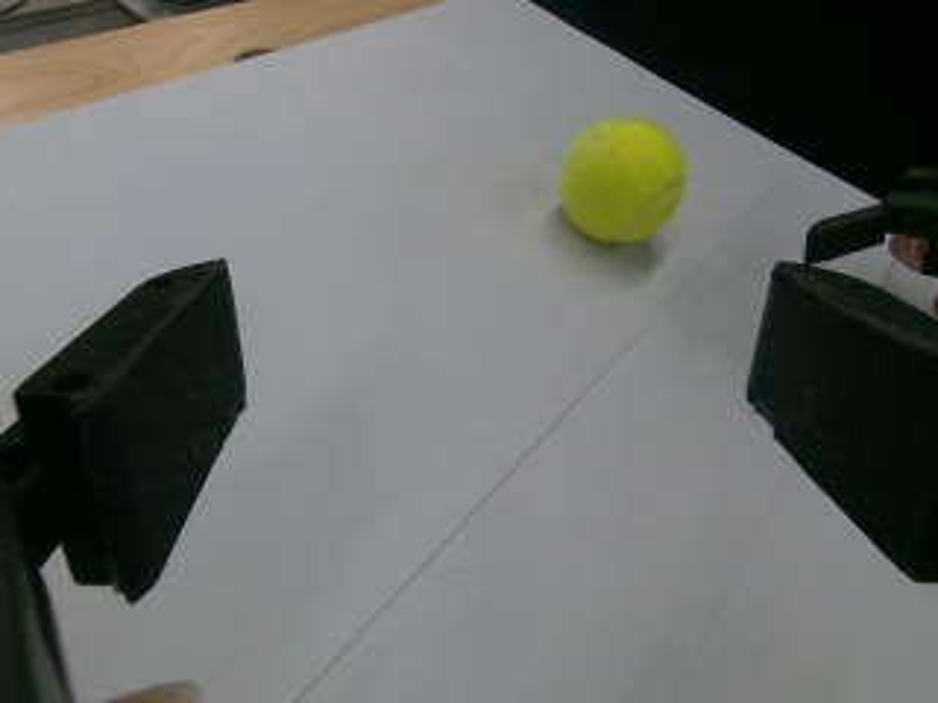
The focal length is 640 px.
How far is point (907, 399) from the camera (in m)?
0.070
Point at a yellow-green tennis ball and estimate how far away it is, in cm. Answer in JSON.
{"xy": [622, 174], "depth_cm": 32.1}
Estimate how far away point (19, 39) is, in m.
1.594
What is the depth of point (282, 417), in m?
0.249
